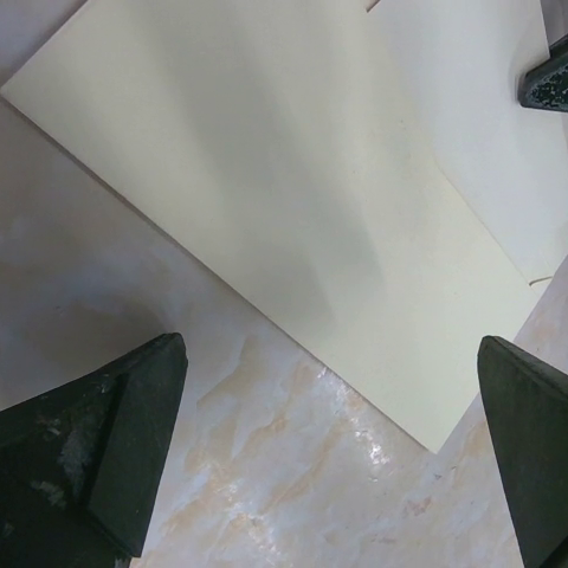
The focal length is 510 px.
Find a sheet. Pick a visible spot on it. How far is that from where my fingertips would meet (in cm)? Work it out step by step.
Where the fingertips would meet: at (327, 350), depth ≈ 14.9 cm
Sheet: at (226, 103), depth ≈ 14.1 cm
Ahead = object depth - fingertip depth = 14.1 - 14.9 = -0.8 cm
Right of the fingertips ≈ -2.8 cm
Down from the fingertips ≈ -6.9 cm
Total distance = sqrt(ahead^2 + right^2 + down^2) = sqrt((-0.8)^2 + (-2.8)^2 + (-6.9)^2) = 7.5 cm
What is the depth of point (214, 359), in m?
0.163
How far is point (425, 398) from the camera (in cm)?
23.1
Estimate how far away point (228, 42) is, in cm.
13.6
